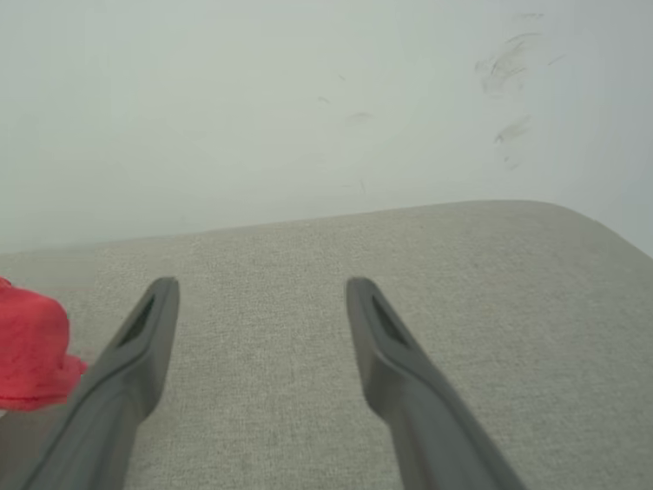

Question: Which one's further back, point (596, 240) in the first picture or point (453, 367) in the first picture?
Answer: Point (596, 240) in the first picture.

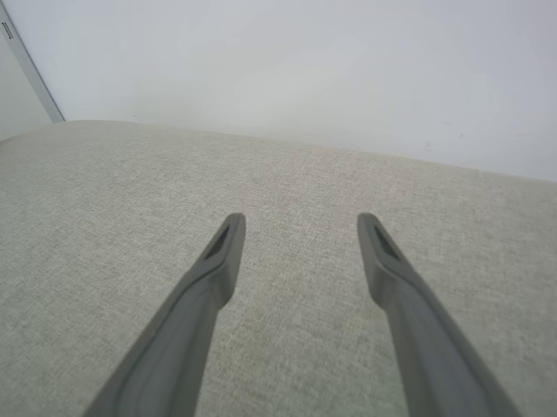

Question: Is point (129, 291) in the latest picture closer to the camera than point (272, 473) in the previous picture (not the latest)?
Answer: Yes.

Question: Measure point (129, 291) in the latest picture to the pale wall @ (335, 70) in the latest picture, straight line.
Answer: 38.0 cm.

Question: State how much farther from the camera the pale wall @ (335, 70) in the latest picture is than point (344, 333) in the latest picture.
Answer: 27.2 cm.

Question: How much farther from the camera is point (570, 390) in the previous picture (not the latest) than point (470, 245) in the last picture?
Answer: 10.3 cm.

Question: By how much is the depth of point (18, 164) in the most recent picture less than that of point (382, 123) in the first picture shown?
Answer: 26.4 cm.

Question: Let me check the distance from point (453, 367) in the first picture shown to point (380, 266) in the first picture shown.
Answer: 12.0 cm.

